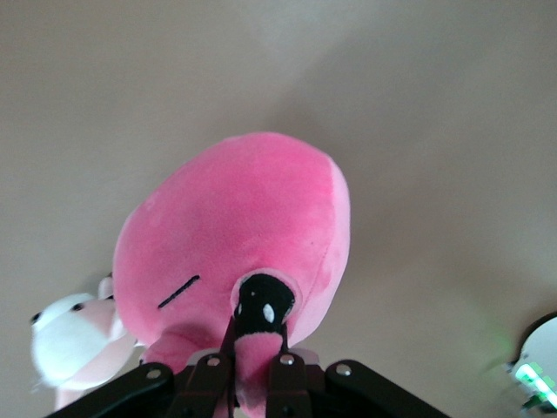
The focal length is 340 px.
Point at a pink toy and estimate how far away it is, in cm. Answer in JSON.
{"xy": [252, 213], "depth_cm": 18.6}
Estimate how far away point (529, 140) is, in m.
0.441
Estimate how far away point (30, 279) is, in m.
0.512
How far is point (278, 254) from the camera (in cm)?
17.8
